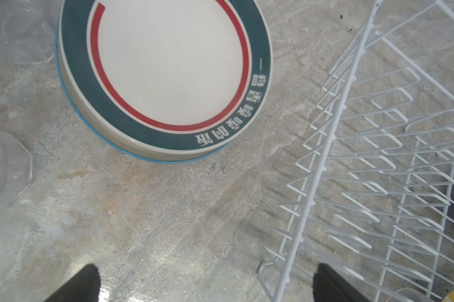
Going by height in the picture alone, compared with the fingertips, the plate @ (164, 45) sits higher.
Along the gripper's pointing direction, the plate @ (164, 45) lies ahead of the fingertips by 19 centimeters.
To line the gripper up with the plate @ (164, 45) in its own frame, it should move 4 centimeters to the left and 8 centimeters up.
